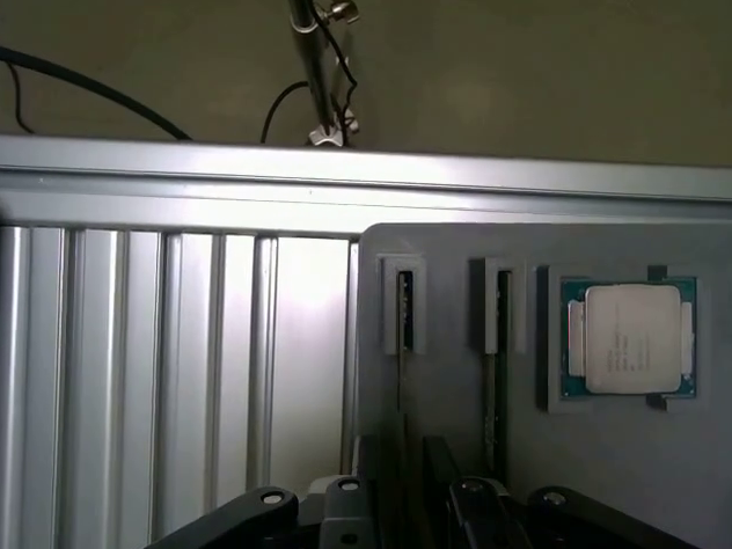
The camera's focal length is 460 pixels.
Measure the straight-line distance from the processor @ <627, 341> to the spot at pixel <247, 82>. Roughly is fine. about 103cm
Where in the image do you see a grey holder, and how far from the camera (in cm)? <460, 401>, 18cm
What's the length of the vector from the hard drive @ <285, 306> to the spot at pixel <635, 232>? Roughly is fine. no hard drive in this image
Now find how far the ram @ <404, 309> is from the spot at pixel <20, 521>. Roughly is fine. about 18cm
